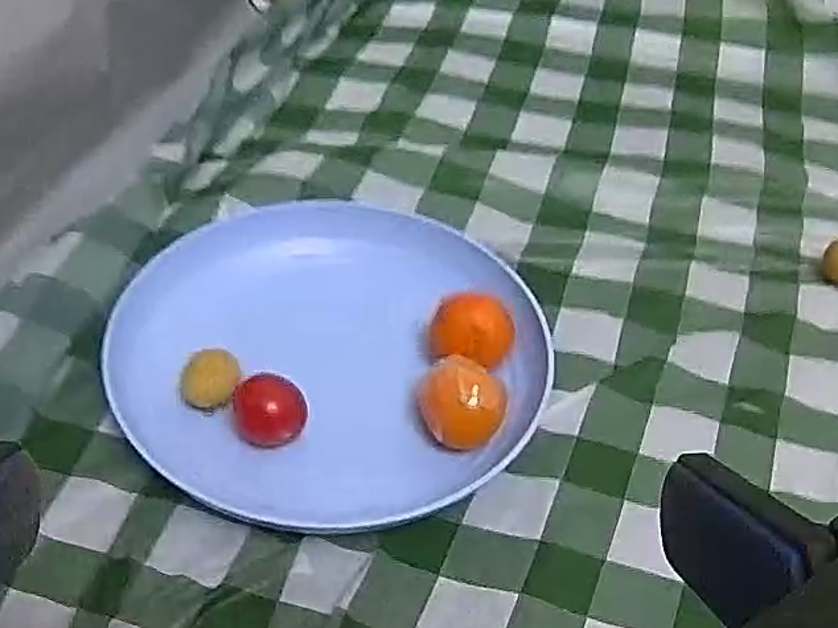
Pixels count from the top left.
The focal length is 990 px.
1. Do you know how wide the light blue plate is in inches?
7.7 in
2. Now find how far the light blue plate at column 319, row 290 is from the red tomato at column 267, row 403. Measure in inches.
3.7 in
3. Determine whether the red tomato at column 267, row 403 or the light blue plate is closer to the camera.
The red tomato
